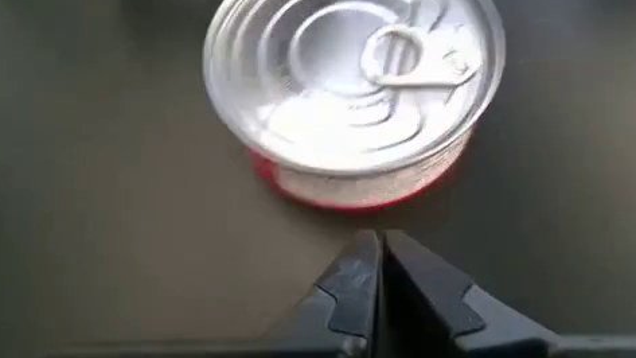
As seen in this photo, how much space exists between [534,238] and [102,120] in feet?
0.50

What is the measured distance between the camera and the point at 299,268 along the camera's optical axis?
0.440 feet

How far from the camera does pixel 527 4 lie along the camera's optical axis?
16.5 centimetres

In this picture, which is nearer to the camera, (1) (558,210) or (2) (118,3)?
(1) (558,210)

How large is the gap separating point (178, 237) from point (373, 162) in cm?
6.9

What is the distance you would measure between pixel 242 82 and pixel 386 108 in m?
0.04

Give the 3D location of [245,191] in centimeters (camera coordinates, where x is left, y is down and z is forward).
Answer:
(2.3, 0.4, 14.6)

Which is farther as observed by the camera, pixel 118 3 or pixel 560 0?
pixel 118 3

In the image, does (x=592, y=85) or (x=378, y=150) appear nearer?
(x=378, y=150)

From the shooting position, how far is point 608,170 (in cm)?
13.5

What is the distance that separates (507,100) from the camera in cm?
14.9

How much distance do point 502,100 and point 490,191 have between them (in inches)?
1.38

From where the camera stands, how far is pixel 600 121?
14.2 centimetres

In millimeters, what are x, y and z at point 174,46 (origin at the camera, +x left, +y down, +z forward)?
(56, -52, 173)

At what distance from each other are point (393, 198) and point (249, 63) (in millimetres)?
59

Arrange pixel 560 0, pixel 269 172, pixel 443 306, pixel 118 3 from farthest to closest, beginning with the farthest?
pixel 118 3 > pixel 560 0 > pixel 269 172 > pixel 443 306

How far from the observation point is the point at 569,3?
163 millimetres

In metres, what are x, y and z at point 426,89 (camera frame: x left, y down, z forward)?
(-0.030, -0.025, 0.120)

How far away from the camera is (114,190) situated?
0.496ft

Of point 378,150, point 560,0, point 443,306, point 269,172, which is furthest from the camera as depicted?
point 560,0

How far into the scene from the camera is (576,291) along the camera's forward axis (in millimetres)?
123

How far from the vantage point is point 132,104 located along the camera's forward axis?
0.16 meters

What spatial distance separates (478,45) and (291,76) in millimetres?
54
